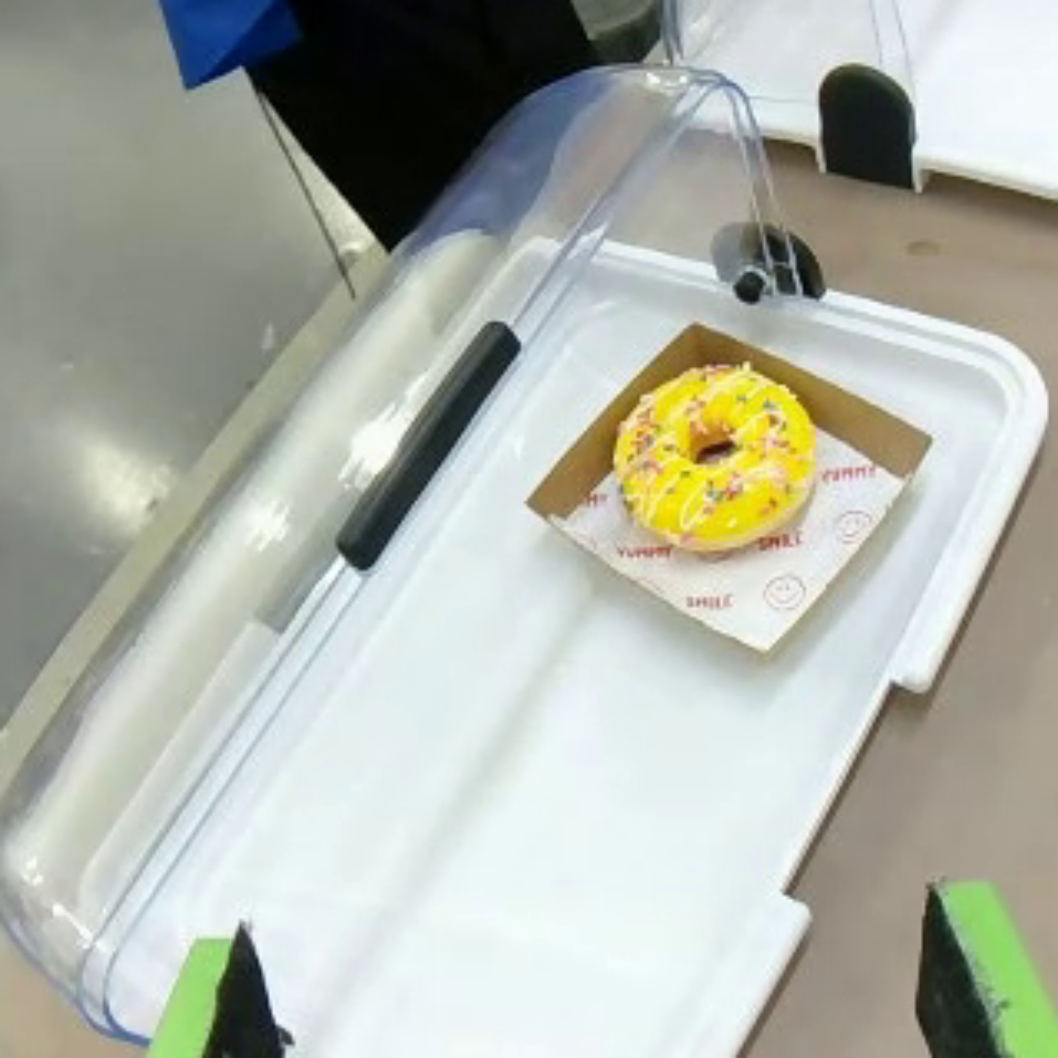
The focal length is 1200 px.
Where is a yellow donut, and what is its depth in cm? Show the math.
Position in the image: (718, 452)
Endpoints: (615, 457), (814, 457)
Size in pixels = 814 - 615 = 199 px
Actual size ≈ 9.2 cm
Depth = focal length * actual size / size in pixels = 1200 * 9.2 / 199 = 55.5 cm
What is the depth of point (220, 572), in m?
0.383
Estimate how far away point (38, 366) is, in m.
2.298
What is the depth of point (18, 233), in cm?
259.1
